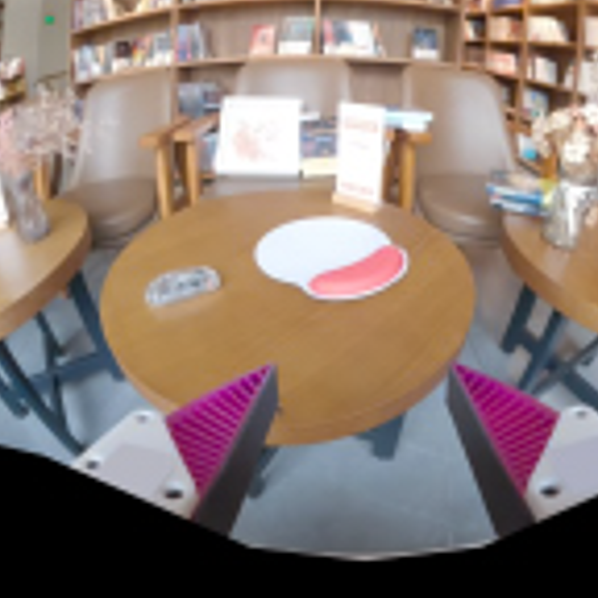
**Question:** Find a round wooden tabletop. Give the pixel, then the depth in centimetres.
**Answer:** 346,342, 45.0 cm

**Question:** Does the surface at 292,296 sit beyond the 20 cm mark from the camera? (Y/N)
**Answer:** Y

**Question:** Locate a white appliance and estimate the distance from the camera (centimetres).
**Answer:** can't see any white appliance

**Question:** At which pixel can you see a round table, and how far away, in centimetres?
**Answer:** 276,350, 44.5 cm

